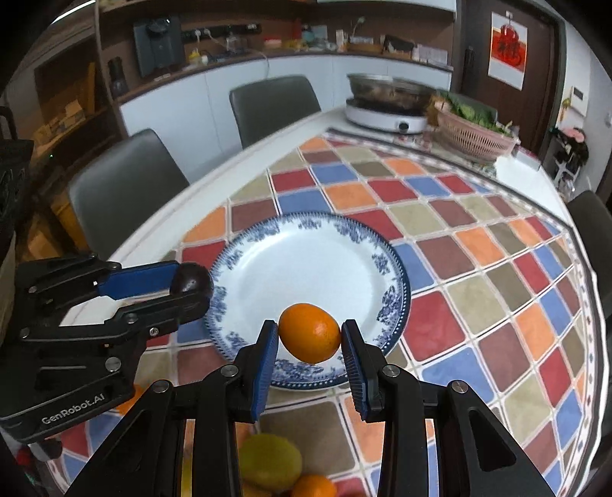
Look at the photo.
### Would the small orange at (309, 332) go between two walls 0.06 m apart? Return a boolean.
True

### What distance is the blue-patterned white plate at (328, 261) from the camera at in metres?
Its depth is about 0.268 m.

